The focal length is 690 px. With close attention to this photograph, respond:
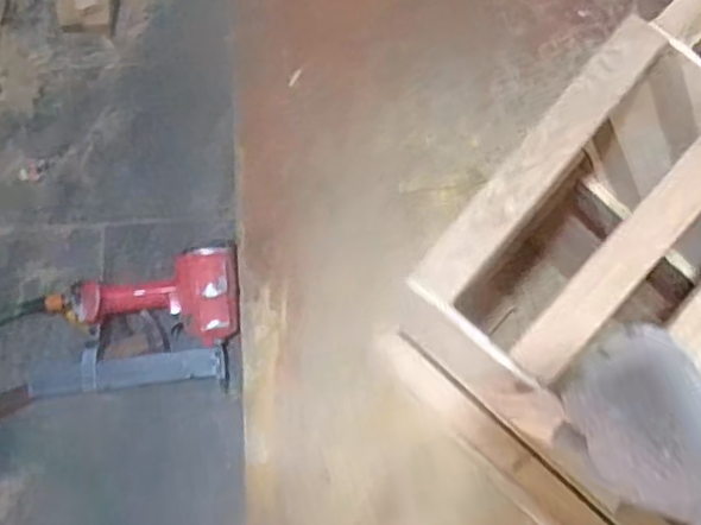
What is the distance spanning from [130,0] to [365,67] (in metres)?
0.462

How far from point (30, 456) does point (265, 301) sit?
1.507ft

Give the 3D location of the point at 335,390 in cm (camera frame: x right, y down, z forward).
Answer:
(-2.4, 20.4, 110.3)

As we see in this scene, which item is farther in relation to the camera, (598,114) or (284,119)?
(284,119)

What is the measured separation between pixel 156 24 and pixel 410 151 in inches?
20.98

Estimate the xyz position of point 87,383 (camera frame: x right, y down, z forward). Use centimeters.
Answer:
(-40.3, 18.5, 106.0)

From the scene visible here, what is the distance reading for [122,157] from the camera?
1225 millimetres

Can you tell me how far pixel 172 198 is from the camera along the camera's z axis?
3.975 feet

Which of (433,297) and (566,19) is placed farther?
(566,19)

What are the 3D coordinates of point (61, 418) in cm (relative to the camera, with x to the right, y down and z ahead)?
(-47.5, 25.7, 113.6)

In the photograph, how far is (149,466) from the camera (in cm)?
112.3

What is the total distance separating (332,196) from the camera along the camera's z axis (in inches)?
45.81

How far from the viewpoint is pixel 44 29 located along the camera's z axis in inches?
50.83

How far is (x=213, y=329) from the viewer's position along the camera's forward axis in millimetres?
1089

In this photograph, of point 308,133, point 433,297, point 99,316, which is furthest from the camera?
point 308,133

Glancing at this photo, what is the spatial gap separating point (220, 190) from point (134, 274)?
0.207 metres

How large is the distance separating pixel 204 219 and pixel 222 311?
189 mm

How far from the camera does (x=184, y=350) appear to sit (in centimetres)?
111.6

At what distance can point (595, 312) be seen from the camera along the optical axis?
507mm

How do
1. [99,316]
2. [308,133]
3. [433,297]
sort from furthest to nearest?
1. [308,133]
2. [99,316]
3. [433,297]

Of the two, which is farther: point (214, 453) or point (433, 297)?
point (214, 453)

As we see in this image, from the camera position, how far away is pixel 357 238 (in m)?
1.148

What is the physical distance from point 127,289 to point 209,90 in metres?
0.383
